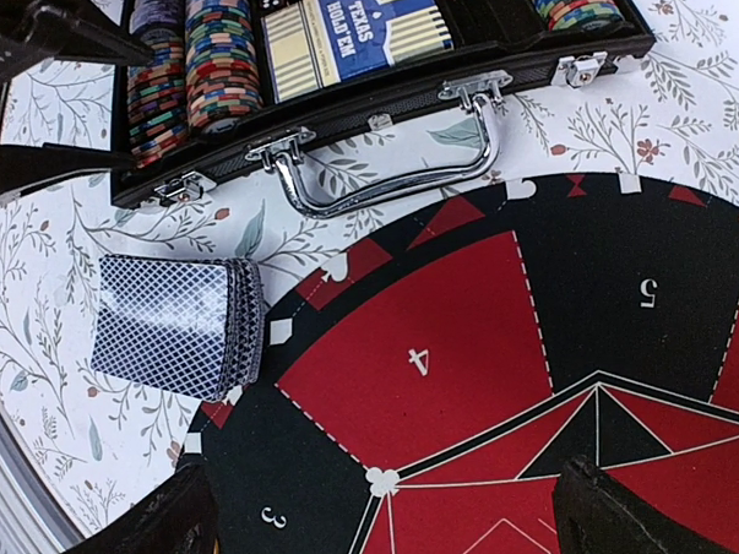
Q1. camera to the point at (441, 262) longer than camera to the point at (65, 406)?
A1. No

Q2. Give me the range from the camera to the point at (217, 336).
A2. Depth: 17.7 centimeters.

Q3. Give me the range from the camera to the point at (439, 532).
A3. 17.4 centimeters.

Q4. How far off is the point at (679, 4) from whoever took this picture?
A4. The camera is 17.7 centimeters from the point at (679, 4).

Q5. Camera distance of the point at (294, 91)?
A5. It's 18.7 centimeters away.

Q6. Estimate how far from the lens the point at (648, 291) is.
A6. It's 16.7 centimeters away.

